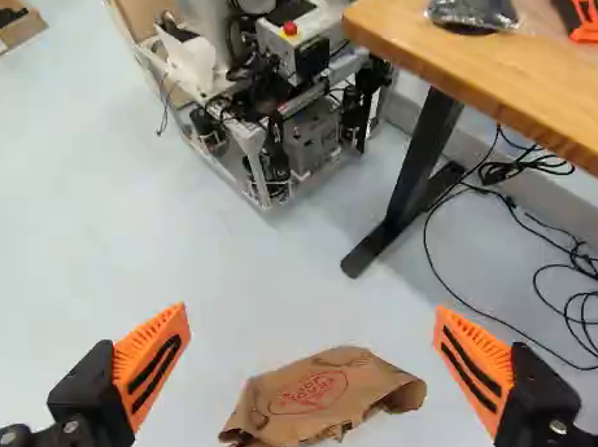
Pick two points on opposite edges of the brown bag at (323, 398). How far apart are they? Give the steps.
Real span ≈ 33.8 cm
Edge pixels: (218, 437), (402, 370)
Apparent span = √((402 − 218)² + (437 − 370)²) = 196 px
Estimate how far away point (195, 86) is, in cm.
70.1
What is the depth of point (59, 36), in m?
1.559
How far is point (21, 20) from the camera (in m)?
1.493
